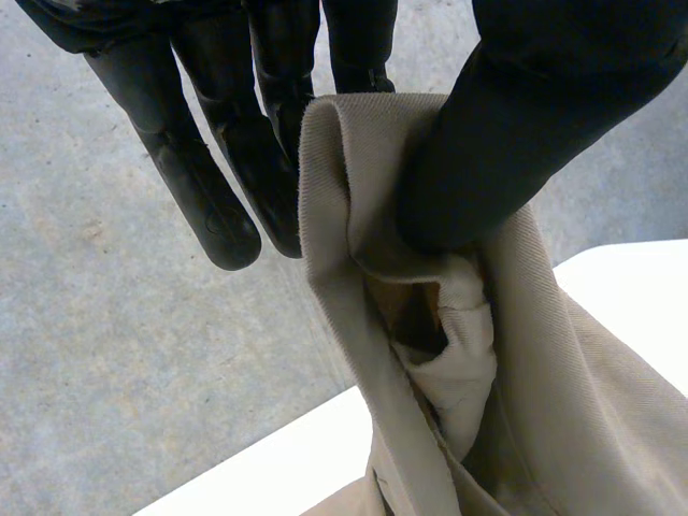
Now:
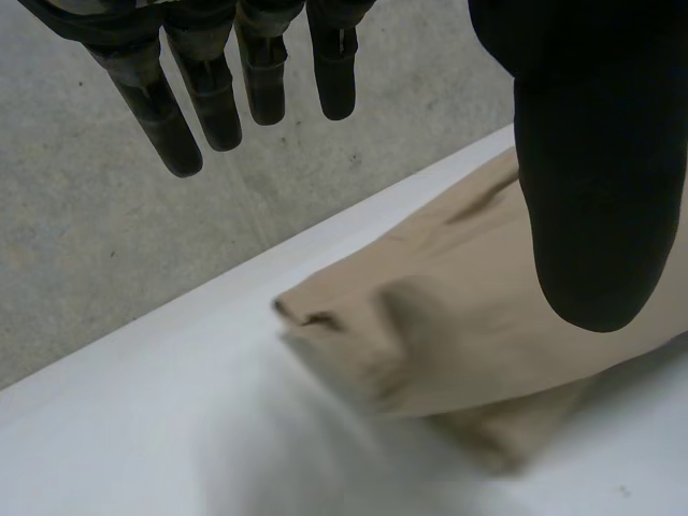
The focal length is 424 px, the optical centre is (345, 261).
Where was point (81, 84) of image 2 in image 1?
[193, 257]
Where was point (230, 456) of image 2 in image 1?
out of view
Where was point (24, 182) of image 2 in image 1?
[142, 341]
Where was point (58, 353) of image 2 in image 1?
[155, 493]
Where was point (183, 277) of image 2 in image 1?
[266, 420]
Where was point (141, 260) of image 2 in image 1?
[231, 405]
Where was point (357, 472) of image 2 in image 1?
out of view
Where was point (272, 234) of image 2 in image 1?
[347, 376]
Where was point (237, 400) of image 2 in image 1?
out of view
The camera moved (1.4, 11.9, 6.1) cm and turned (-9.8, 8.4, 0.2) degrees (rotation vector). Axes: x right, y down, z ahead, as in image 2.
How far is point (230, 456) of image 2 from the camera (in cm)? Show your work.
Same point in image 1: out of view, so can't triangulate
Estimated depth ≈ 30.1 cm
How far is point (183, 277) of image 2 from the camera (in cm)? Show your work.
Same point in image 1: (266, 420)
Lens distortion: small
With the camera's turn undone = (266, 420) rotated by (9.8, -8.4, -0.2) degrees = (205, 346)
Disparity in y = 346 - 277 = 69 px
Pixels from centre = 346 - 261 = 85 px
Depth = (focal length × move down - pixels from centre × move ahead) / disparity = (424 × 11.9 - 85 × 6.1) / 69 = (5045.6 - 518.5) / 69 = 4527.1 / 69 = 65.6 cm
